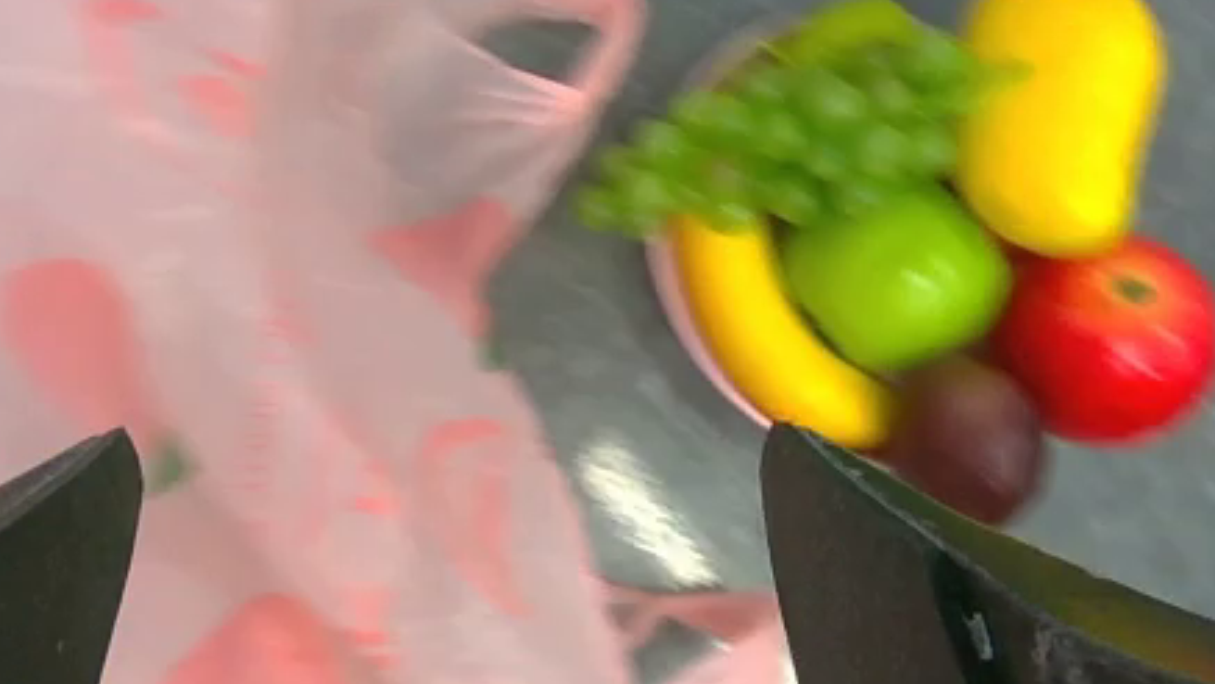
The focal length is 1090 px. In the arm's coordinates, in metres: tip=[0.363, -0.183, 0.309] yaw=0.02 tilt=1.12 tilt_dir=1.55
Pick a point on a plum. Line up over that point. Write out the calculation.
Plum: at (966, 437)
Going straight down, the gripper lands at: (407, 517)
Gap right in the image ≈ 0.204 m
Gap up in the image ≈ 0.033 m
Image right, in the arm's axes = (cos(yaw), sin(yaw)) = (cos(0.02), sin(0.02)) = (1.000, 0.020)
Image up, in the arm's axes = (-sin(yaw), cos(yaw)) = (-0.020, 1.000)
Move = gap right × image right + gap up × image up = 0.204 × (1.000, 0.020) + 0.033 × (-0.020, 1.000) = (0.203, 0.037) m
Goal = tip + move = (0.363, -0.183) + (0.203, 0.037) = (0.566, -0.146) m
Distance to move = √(0.203² + 0.037²) = 0.206 m
Lined up already (within 0.02 m)? 0.206 ≥ 0.02, so no
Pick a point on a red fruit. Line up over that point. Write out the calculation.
Red fruit: at (1107, 335)
Going straight down, the gripper lands at: (407, 517)
Gap right in the image ≈ 0.253 m
Gap up in the image ≈ 0.068 m
Image right, in the arm's axes = (cos(yaw), sin(yaw)) = (cos(0.02), sin(0.02)) = (1.000, 0.020)
Image up, in the arm's axes = (-sin(yaw), cos(yaw)) = (-0.020, 1.000)
Move = gap right × image right + gap up × image up = 0.253 × (1.000, 0.020) + 0.068 × (-0.020, 1.000) = (0.252, 0.073) m
Goal = tip + move = (0.363, -0.183) + (0.252, 0.073) = (0.615, -0.110) m
Distance to move = √(0.252² + 0.073²) = 0.262 m
Lined up already (within 0.02 m)? 0.262 ≥ 0.02, so no
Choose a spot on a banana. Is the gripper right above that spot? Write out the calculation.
Banana: at (763, 343)
Going straight down, the gripper lands at: (407, 517)
Gap right in the image ≈ 0.143 m
Gap up in the image ≈ 0.074 m
Image right, in the arm's axes = (cos(yaw), sin(yaw)) = (cos(0.02), sin(0.02)) = (1.000, 0.020)
Image up, in the arm's axes = (-sin(yaw), cos(yaw)) = (-0.020, 1.000)
Move = gap right × image right + gap up × image up = 0.143 × (1.000, 0.020) + 0.074 × (-0.020, 1.000) = (0.142, 0.077) m
Goal = tip + move = (0.363, -0.183) + (0.142, 0.077) = (0.505, -0.106) m
Distance to move = √(0.142² + 0.077²) = 0.162 m
Lined up (within 0.02 m)? 0.162 ≥ 0.02, so no
